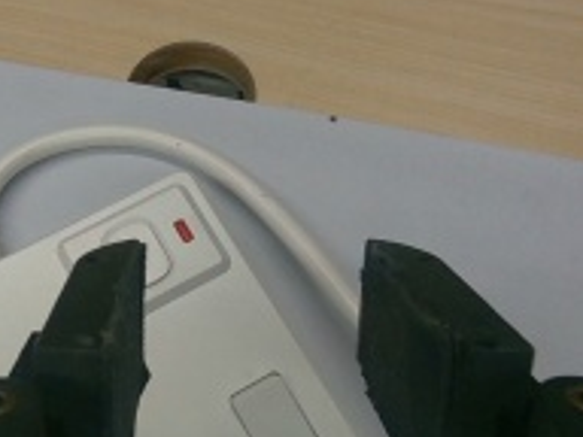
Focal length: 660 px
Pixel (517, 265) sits 0.206 metres from the camera.
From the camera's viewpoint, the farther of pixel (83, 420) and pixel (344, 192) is pixel (344, 192).
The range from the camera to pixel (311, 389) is 0.158 metres.
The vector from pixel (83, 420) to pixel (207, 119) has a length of 0.158 metres.
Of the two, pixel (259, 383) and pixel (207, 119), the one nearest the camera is pixel (259, 383).
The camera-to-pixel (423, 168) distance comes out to 0.218 metres.
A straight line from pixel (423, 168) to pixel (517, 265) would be 0.041 metres long.
